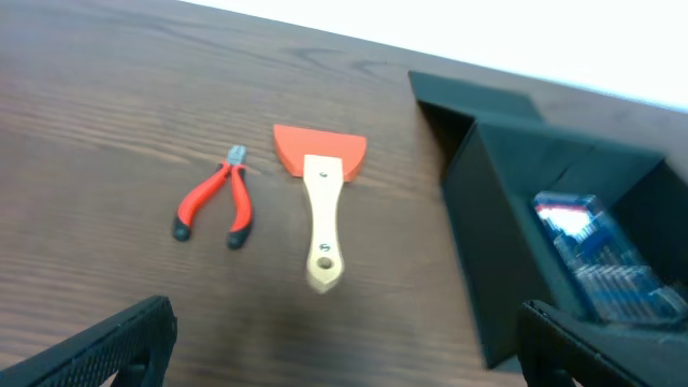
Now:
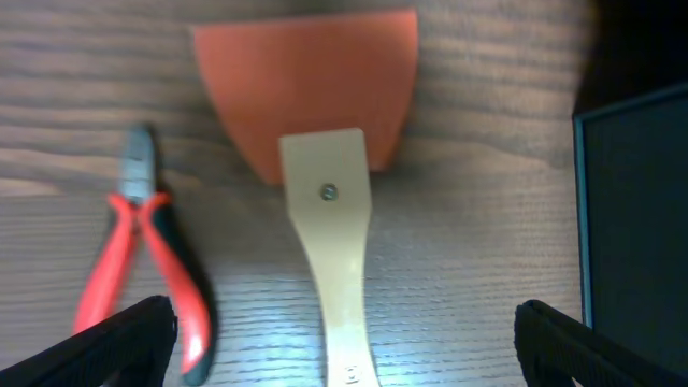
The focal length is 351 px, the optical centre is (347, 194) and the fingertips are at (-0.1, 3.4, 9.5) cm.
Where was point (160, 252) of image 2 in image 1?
[237, 183]
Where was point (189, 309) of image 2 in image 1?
[243, 206]
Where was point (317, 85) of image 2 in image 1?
[323, 146]
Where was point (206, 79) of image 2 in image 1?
[277, 137]
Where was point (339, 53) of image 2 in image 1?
[334, 141]
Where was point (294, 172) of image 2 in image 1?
[309, 165]
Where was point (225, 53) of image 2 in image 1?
[287, 131]
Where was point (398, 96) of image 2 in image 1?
[357, 157]
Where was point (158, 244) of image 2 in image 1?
[237, 180]
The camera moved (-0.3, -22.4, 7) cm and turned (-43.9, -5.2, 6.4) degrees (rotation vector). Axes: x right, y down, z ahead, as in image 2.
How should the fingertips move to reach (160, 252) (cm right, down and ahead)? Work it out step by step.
Same point in image 1: (237, 183)
Lens distortion: small
Corrected for the turn = (237, 183) rotated by (43.9, 5.2, -6.4) degrees = (216, -139)
Shift in y = -139 - 252 = -391 px
Pixels from centre = -139 - 194 = -333 px
Depth = (focal length * move down - pixels from centre * move ahead) / shift = (351 * (-22.4) - (-333) * 7) / (-391) = (-7862.4 - (-2331)) / (-391) = -5531.4 / (-391) = 14.1 cm
Right of the camera = (x - centre x) * depth / focal length = (160 - 347) * 14.1 / 351 = -7.5 cm
Down from the camera = (y - centre y) * depth / focal length = (252 - 194) * 14.1 / 351 = 2.3 cm
From the fingertips = (right, down, depth) - fingertips = (-7.5, 2.3, 14.1) - (-0.1, 3.4, 9.5) = (-7.4, -1.1, 4.6) cm
Between the fingers? no
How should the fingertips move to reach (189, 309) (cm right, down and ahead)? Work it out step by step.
Same point in image 1: (243, 206)
Lens distortion: small
Corrected for the turn = (243, 206) rotated by (43.9, 5.2, -6.4) degrees = (235, -100)
Shift in y = -100 - 309 = -409 px
Pixels from centre = -100 - 194 = -294 px
Depth = (focal length * move down - pixels from centre * move ahead) / shift = (351 * (-22.4) - (-294) * 7) / (-409) = (-7862.4 - (-2058)) / (-409) = -5804.4 / (-409) = 14.2 cm
Right of the camera = (x - centre x) * depth / focal length = (189 - 347) * 14.2 / 351 = -6.4 cm
Down from the camera = (y - centre y) * depth / focal length = (309 - 194) * 14.2 / 351 = 4.7 cm
From the fingertips = (right, down, depth) - fingertips = (-6.4, 4.7, 14.2) - (-0.1, 3.4, 9.5) = (-6.3, 1.3, 4.7) cm
Between the fingers? no
